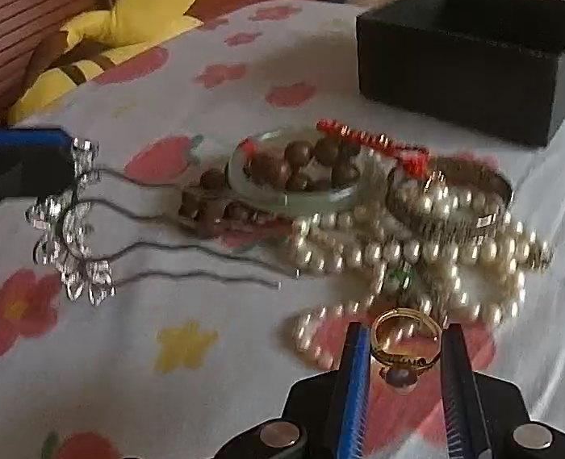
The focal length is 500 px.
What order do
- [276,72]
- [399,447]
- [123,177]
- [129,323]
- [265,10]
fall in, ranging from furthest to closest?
[265,10] > [276,72] > [123,177] > [129,323] > [399,447]

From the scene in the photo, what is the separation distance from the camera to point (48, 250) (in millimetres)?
150

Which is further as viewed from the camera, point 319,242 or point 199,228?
point 199,228

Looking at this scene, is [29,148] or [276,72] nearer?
[29,148]

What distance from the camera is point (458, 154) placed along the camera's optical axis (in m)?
0.254

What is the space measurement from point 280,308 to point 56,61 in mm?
654

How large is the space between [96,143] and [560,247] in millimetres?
295

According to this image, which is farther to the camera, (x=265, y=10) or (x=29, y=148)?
(x=265, y=10)

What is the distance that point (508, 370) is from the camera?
0.155 m

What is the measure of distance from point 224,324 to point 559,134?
8.48 inches

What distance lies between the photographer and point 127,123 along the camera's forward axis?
0.344 m

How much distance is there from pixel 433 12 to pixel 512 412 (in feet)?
1.085

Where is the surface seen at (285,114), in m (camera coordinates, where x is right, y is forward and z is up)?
(0.000, 0.313, 0.073)

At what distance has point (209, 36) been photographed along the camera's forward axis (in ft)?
1.518

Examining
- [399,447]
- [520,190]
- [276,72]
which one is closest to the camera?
[399,447]

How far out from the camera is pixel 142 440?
6.36 inches

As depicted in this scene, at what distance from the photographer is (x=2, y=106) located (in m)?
0.800

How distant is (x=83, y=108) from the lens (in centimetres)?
38.2

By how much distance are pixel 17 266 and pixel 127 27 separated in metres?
0.581

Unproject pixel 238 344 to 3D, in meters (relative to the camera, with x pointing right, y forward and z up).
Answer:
(-0.018, 0.187, -0.043)

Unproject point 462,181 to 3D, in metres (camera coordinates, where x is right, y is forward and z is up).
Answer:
(0.083, 0.221, 0.023)

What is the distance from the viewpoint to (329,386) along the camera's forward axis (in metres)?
0.096

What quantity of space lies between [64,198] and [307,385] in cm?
11.0
